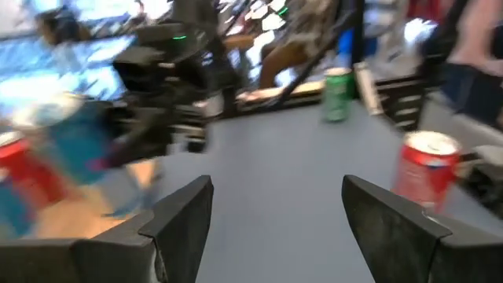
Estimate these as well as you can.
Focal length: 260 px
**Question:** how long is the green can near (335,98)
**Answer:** 5.0 in

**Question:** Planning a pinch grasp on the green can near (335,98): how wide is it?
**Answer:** 2.6 in

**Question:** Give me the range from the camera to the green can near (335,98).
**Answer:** 23.8 in

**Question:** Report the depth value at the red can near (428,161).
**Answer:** 12.2 in

